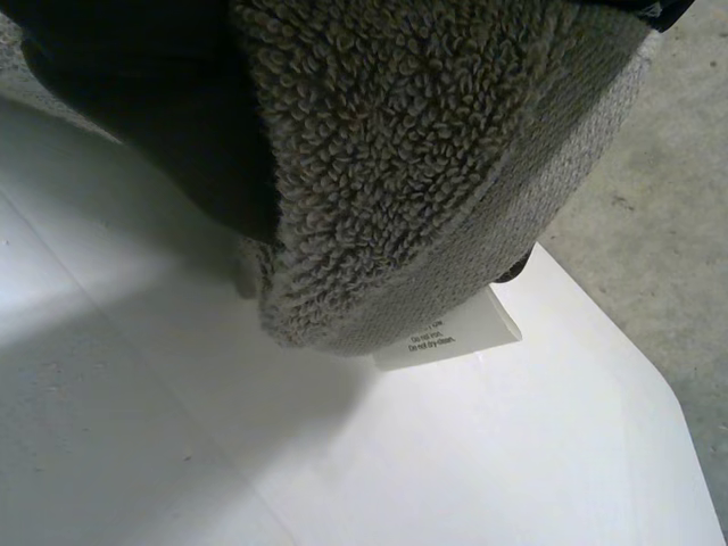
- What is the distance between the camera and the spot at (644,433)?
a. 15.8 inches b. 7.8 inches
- a. 15.8 inches
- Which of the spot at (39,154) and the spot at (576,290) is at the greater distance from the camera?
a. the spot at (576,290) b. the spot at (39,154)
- a. the spot at (576,290)
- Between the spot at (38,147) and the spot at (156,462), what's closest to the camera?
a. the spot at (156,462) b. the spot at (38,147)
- a. the spot at (156,462)
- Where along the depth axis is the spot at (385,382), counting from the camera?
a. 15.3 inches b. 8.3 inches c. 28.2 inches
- b. 8.3 inches
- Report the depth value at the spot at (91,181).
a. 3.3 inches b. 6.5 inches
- b. 6.5 inches
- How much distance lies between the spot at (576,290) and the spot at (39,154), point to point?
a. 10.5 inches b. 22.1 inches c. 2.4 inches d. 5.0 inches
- b. 22.1 inches
